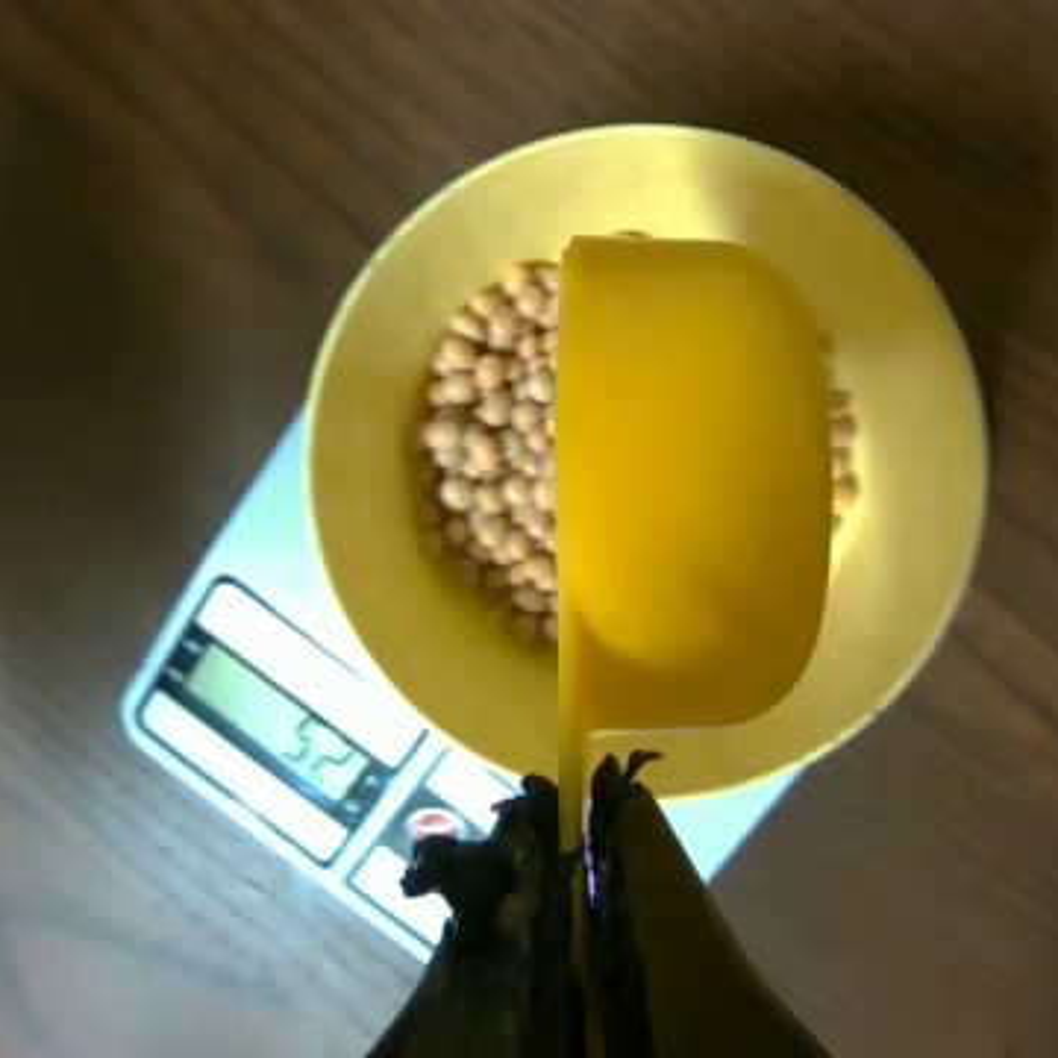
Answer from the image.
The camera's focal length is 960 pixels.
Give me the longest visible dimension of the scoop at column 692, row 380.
Approx. 5.5 cm
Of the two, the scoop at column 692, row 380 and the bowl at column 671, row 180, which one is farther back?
The bowl
